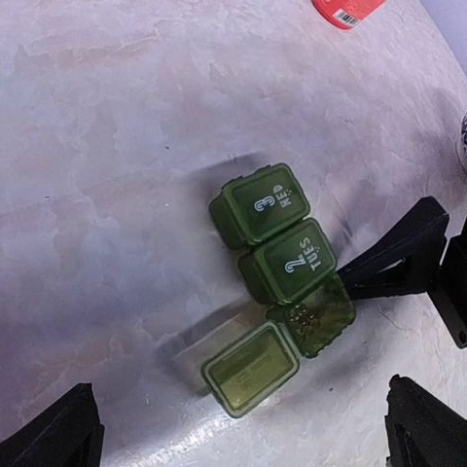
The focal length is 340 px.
In the wrist camera image, which vertical direction is the orange bottle from the green pill organizer seen at (255,206)? Reply with down or up.

up

The camera is staying still. Which way should the orange bottle move so it's centred from side to side in the photo?

left

To reach the orange bottle, which way would the green pill organizer seen at (255,206) need to slide across the image, right or left?

right

I'm curious, is the green pill organizer seen at (255,206) wider than 7 centimeters? True or false?

False

Does moving the green pill organizer seen at (255,206) to where the orange bottle is mean moving it farther from the camera or closer to the camera?

farther

